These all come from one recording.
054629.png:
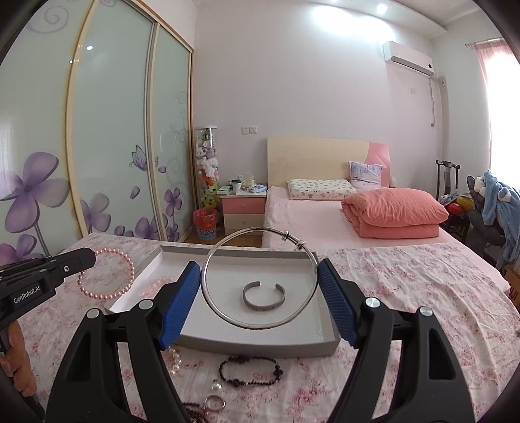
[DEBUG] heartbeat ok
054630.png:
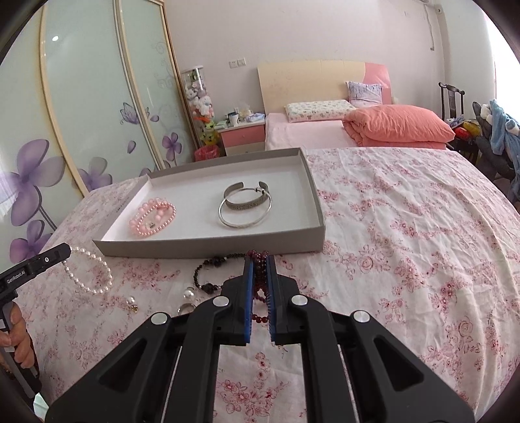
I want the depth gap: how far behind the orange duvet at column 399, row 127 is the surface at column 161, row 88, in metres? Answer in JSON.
{"answer_m": 0.65}
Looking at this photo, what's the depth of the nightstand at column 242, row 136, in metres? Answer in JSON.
{"answer_m": 1.88}
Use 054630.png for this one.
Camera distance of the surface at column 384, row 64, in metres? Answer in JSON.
{"answer_m": 1.49}
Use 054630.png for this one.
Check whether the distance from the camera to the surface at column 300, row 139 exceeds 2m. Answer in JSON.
{"answer": false}
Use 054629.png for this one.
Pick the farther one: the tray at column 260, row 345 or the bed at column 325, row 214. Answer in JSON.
{"answer": "bed"}
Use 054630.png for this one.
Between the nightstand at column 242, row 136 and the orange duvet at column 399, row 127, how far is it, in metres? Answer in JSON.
{"answer_m": 1.43}
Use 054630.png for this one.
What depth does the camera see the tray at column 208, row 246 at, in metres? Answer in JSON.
{"answer_m": 0.20}
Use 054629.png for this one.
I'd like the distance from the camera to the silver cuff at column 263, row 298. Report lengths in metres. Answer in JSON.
{"answer_m": 0.30}
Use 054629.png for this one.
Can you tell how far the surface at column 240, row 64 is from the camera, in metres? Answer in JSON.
{"answer_m": 1.86}
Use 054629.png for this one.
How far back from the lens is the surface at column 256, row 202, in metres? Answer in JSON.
{"answer_m": 1.99}
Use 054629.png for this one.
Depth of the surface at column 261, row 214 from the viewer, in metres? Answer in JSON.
{"answer_m": 2.02}
